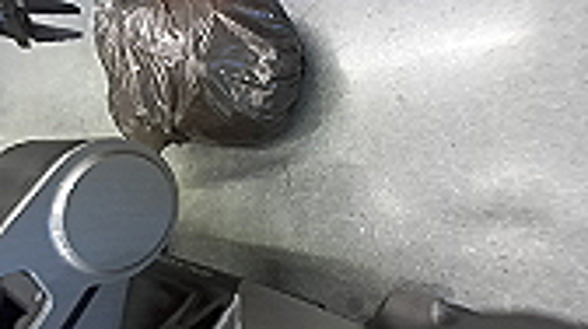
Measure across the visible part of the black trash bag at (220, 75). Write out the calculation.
Physical span ≈ 28.7 cm
Endpoints: (110, 75), (299, 75)
Span in the image = 299 - 110 = 189 px
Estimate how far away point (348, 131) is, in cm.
48.2
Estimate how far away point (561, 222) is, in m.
0.343
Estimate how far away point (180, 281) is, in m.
0.372
